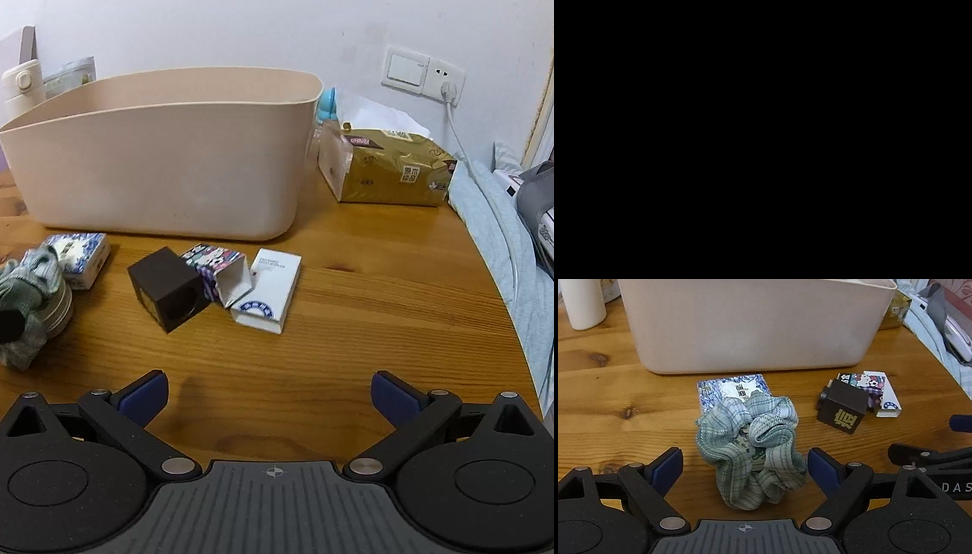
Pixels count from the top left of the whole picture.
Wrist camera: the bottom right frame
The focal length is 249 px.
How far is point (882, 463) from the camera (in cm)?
20.2
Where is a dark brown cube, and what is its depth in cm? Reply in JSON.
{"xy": [841, 411], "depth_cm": 21.3}
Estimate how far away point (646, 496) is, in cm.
7.4
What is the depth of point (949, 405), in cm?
26.7
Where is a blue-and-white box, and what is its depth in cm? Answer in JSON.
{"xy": [733, 387], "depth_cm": 22.4}
